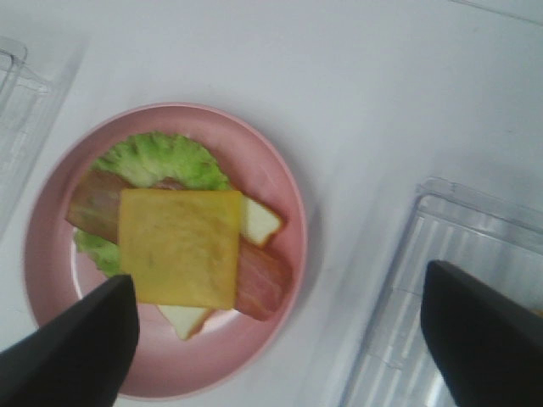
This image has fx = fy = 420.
fingertip move to the plate at (170,366) (centimetres; count right and up and forward as positive):
(-6.9, -15.4, 13.8)
